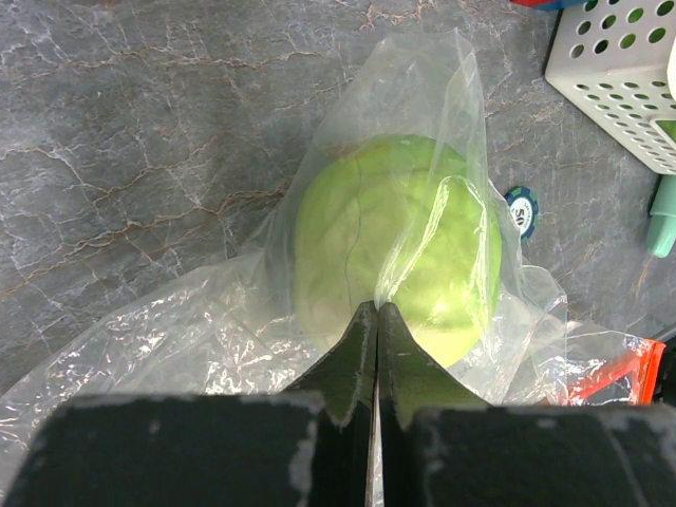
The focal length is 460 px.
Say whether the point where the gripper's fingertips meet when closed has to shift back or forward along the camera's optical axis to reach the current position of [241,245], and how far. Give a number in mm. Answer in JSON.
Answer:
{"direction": "forward", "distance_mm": 58}

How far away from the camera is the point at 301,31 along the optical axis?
7.91 inches

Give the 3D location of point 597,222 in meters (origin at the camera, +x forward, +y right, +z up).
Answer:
(0.354, 0.213, 0.026)

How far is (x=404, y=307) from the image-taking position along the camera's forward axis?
14.5cm

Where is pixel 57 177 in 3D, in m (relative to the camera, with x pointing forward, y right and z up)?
(0.168, -0.097, 0.026)

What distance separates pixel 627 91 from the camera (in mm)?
252

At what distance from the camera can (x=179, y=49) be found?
17.9cm

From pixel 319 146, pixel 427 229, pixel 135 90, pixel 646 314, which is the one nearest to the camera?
pixel 427 229

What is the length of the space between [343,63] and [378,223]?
101mm

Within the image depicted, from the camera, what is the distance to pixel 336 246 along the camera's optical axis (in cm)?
15.7

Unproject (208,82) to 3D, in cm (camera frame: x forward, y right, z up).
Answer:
(18.6, -5.1, 6.8)

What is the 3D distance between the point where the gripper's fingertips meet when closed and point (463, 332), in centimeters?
3.1

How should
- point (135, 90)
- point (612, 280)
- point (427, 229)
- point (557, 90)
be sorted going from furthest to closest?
point (612, 280) → point (557, 90) → point (135, 90) → point (427, 229)

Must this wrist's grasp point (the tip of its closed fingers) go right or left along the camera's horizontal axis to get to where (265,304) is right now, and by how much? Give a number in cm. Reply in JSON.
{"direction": "left", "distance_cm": 4.6}

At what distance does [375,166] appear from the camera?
162 millimetres

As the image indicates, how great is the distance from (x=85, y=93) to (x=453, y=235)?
13.7 centimetres

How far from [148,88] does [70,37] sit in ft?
0.088

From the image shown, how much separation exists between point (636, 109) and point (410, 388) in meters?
0.283

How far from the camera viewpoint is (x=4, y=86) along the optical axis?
156 millimetres

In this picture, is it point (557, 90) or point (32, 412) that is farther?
point (557, 90)

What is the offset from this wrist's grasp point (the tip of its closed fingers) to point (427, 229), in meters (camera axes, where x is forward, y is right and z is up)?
(0.000, 0.016, 0.027)

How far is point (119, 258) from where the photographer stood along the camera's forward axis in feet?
0.599

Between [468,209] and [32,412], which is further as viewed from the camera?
[32,412]

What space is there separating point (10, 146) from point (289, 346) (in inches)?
5.22

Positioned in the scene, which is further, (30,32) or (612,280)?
(612,280)

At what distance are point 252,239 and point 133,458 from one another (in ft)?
0.586

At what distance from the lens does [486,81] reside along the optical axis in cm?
26.2
